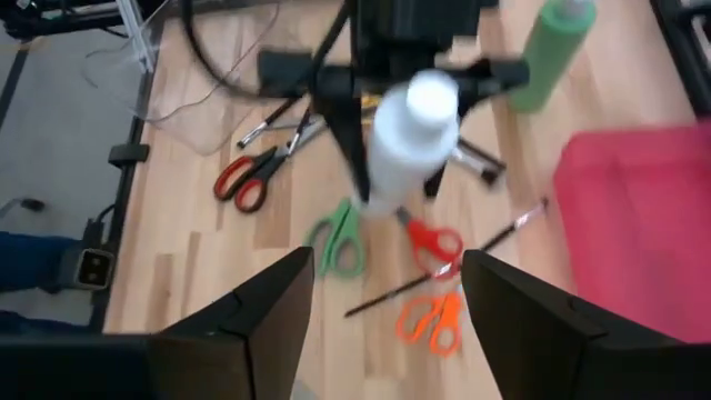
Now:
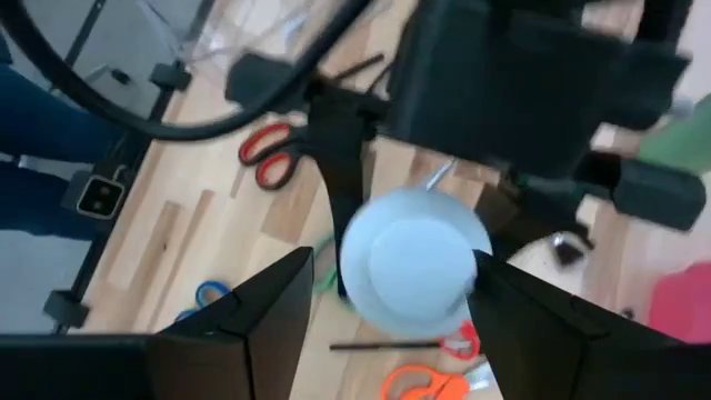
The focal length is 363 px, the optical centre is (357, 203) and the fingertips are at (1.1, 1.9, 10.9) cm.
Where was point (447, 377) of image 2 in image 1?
[443, 297]
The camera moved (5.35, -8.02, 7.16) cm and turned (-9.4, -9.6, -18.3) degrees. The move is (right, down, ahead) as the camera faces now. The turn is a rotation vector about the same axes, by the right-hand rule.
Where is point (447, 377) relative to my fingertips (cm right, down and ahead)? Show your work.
In image 1: (443, 297)
Lens distortion: small
With the camera's turn undone = (443, 297) rotated by (9.4, 9.6, 18.3) degrees = (480, 271)
Shift in y = 271 - 377 = -106 px
Pixels from centre = 271 - 203 = 68 px
Depth = (focal length * move down - pixels from centre * move ahead) / shift = (363 * (-8.02) - 68 * 7.16) / (-106) = (-2911.26 - 486.88) / (-106) = -3398.14 / (-106) = 32.1 cm
Right of the camera = (x - centre x) * depth / focal length = (447 - 357) * 32.1 / 363 = 8.0 cm
Down from the camera = (y - centre y) * depth / focal length = (377 - 203) * 32.1 / 363 = 15.4 cm
From the fingertips = (right, down, depth) - fingertips = (8.0, 15.4, 32.1) - (1.1, 1.9, 10.9) = (6.9, 13.5, 21.2) cm
Between the fingers? no
